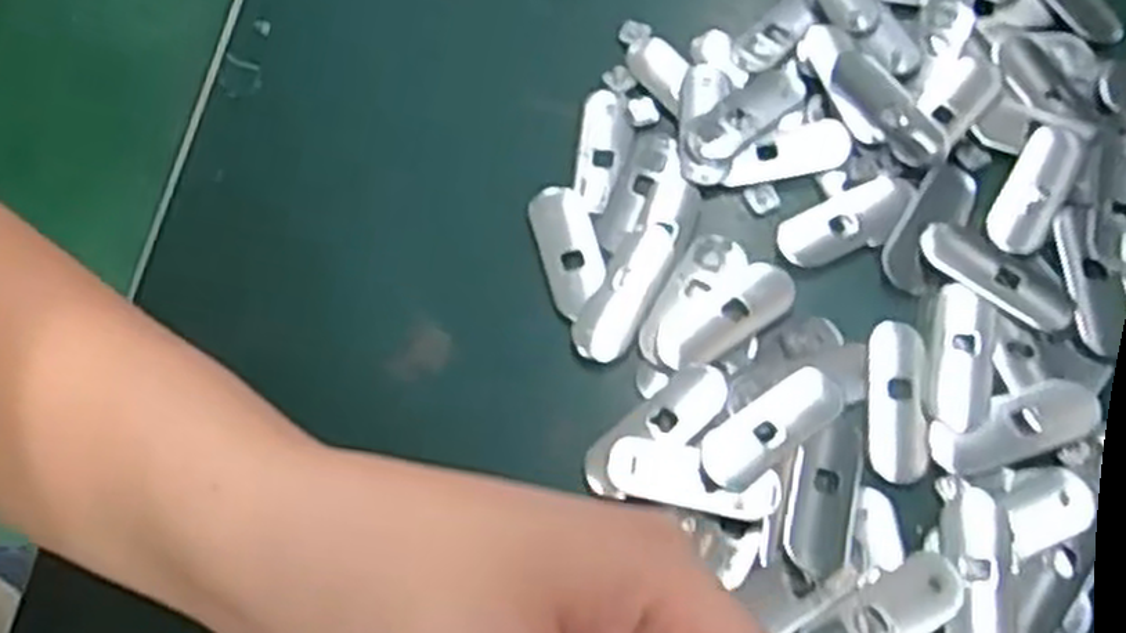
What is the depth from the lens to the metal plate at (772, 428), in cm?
32.2
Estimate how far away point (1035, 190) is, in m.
0.348
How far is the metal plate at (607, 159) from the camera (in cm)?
37.6
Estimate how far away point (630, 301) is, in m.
0.345
